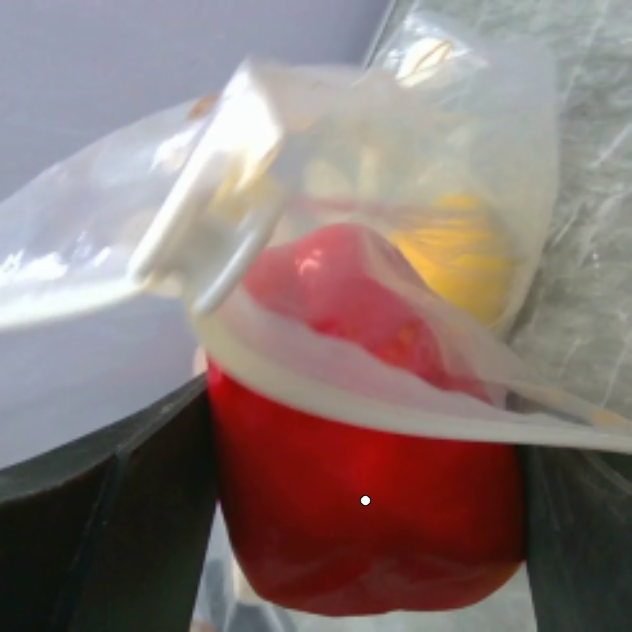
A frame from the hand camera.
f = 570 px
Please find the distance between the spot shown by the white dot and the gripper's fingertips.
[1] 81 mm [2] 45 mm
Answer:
[2] 45 mm
